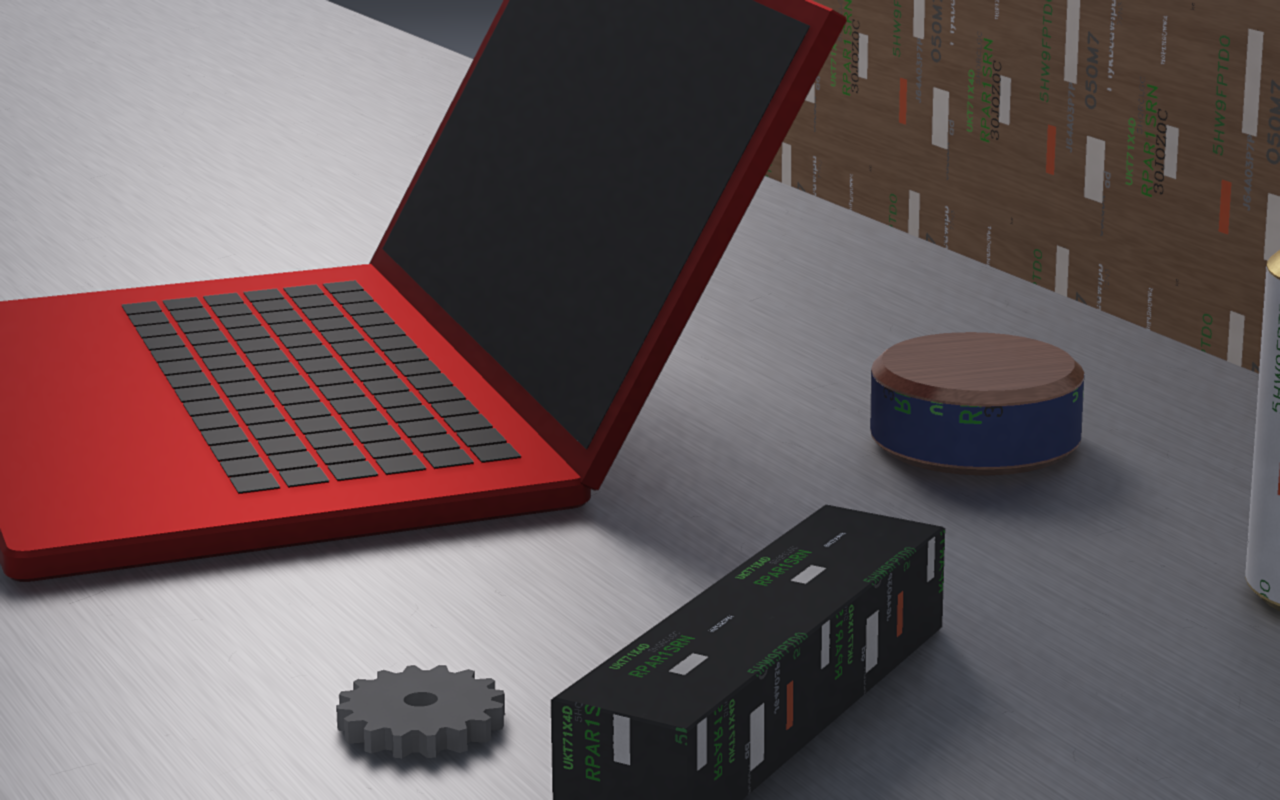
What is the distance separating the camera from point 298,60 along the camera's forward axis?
1.843 m

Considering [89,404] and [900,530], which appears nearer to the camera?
[900,530]

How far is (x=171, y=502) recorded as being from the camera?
100.6cm

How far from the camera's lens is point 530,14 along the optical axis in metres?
1.260

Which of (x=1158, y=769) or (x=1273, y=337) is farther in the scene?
(x=1273, y=337)

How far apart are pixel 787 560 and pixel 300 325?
400mm

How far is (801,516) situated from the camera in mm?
1020

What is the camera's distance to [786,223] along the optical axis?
1.426 meters

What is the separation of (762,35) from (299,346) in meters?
0.270

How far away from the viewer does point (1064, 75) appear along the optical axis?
1.781 meters

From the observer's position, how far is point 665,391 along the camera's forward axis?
3.814 feet

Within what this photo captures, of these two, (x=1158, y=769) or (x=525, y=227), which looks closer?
(x=1158, y=769)

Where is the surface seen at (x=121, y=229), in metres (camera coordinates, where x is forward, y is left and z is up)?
(1.425, 0.273, 0.090)

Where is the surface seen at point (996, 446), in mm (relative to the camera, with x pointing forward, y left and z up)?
(1053, -139, -18)

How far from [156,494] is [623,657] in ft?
0.903

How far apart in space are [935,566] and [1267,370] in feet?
0.430

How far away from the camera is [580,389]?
105.7cm

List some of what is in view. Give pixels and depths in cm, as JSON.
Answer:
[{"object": "laptop", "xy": [442, 322], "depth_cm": 120.6}, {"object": "can", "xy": [976, 403], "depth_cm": 104.8}]
